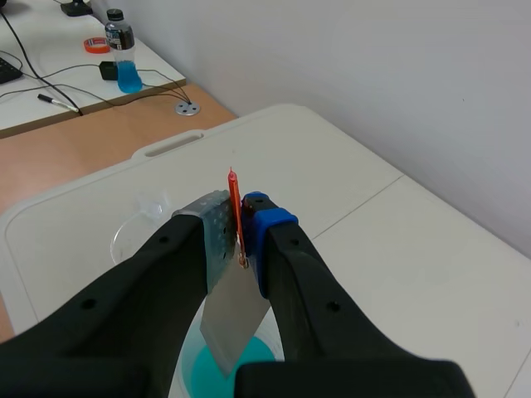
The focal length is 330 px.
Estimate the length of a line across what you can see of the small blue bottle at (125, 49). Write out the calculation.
Actual span ≈ 6.1 cm
Edge pixels: (113, 53), (133, 48)
Span in pixels = √((133 - 113)² + (53 - 48)²) = 21 px
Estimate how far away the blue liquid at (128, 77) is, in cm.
92.0
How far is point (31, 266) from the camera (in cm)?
36.5
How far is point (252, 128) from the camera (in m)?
0.585
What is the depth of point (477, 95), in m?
0.477
